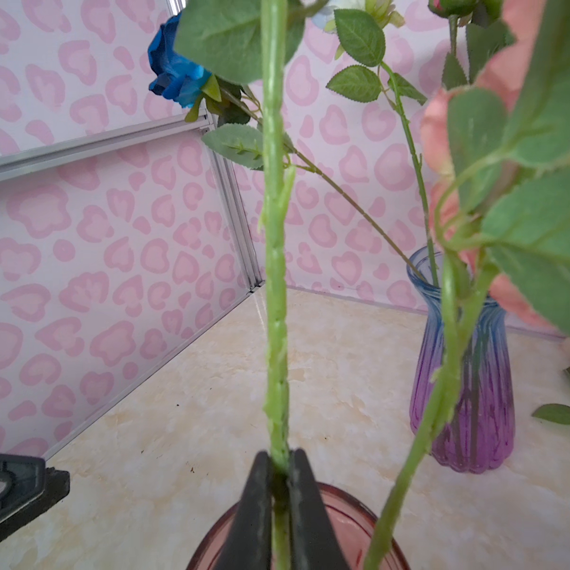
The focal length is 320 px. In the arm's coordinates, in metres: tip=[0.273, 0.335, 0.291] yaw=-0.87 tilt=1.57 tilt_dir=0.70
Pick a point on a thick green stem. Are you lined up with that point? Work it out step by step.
Thick green stem: pixel (279, 446)
Spot straight below the gripper: (273, 468)
Error right in the picture ≈ 0.004 m
Error up in the picture ≈ -0.002 m
Picture right, in the arm's axes = (cos(yaw), sin(yaw)) = (cos(-0.87), sin(-0.87)) = (0.645, -0.764)
Picture up, in the arm's axes = (-sin(yaw), cos(yaw)) = (0.764, 0.645)
Move = error right · picture right + error up · picture up = 0.004 · (0.645, -0.764) + (-0.002) · (0.764, 0.645) = (0.001, -0.004) m
New position = tip + move = (0.273, 0.335) + (0.001, -0.004) = (0.274, 0.331) m
Distance to move = √(0.001² + (-0.004)²) = 0.004 m
Lined up (within 0.02 m)? 0.004 < 0.02, so yes
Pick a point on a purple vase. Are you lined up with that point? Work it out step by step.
Purple vase: pixel (472, 446)
Spot straight below the gripper: (273, 468)
Error right in the picture ≈ 0.150 m
Error up in the picture ≈ 0.160 m
Picture right, in the arm's axes = (cos(yaw), sin(yaw)) = (cos(-0.87), sin(-0.87)) = (0.645, -0.764)
Picture up, in the arm's axes = (-sin(yaw), cos(yaw)) = (0.764, 0.645)
Move = error right · picture right + error up · picture up = 0.150 · (0.645, -0.764) + 0.160 · (0.764, 0.645) = (0.219, -0.011) m
New position = tip + move = (0.273, 0.335) + (0.219, -0.011) = (0.492, 0.324) m
Distance to move = √(0.219² + (-0.011)²) = 0.219 m
Lined up (within 0.02 m)? 0.219 ≥ 0.02, so no
